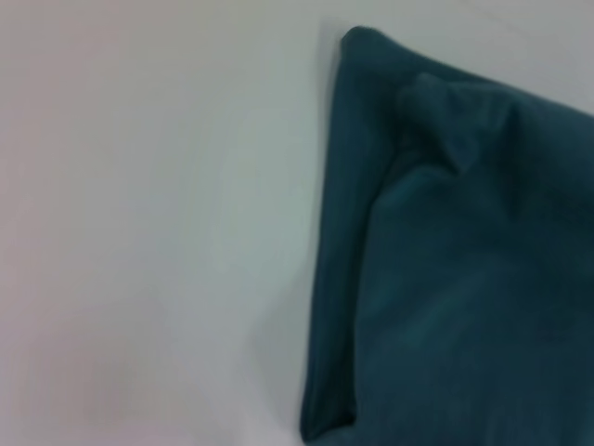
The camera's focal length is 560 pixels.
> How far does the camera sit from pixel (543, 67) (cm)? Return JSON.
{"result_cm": 32.9}
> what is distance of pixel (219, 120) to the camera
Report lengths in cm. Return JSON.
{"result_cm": 24.6}
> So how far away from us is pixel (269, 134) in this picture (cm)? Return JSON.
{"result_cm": 25.3}
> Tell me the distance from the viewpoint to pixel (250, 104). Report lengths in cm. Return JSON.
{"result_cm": 25.4}
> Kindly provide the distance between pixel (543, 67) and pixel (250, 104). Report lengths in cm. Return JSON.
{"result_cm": 18.4}
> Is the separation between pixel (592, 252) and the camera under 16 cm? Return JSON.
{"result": false}
